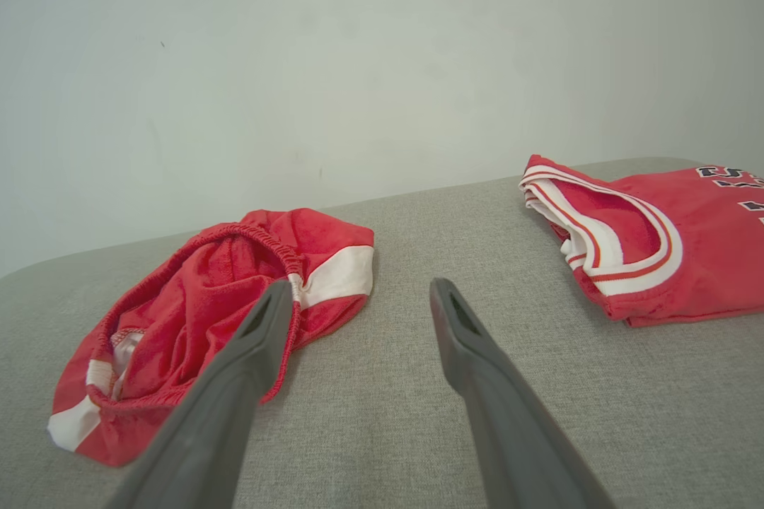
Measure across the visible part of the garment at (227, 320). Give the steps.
Actual size ≈ 23.4 cm
Opposite edges: (73, 450), (344, 223)
Size in pixels = √((344 - 73)² + (450 - 223)²) = 354 px
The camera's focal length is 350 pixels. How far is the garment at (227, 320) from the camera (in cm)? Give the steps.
Depth = focal length × actual size / size in pixels = 350 × 23.4 / 354 = 23.1 cm
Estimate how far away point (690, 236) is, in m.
0.22
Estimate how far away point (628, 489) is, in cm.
14.2
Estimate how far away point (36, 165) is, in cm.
64.5
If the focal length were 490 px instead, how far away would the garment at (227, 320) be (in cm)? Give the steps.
Depth = focal length × actual size / size in pixels = 490 × 23.4 / 354 = 32.4 cm
